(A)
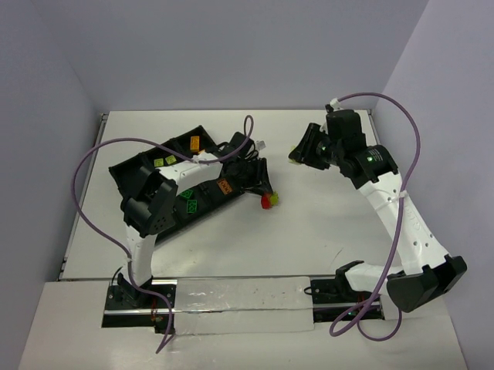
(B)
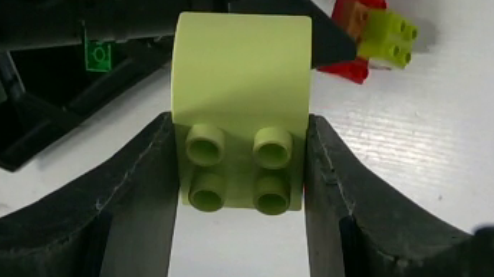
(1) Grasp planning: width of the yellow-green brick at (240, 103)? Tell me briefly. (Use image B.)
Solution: Around 3.1 cm, I'd say.
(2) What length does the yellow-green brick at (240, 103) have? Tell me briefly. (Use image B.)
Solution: Probably 4.9 cm.
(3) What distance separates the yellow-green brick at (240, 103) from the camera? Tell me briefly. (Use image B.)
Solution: About 12.9 cm.
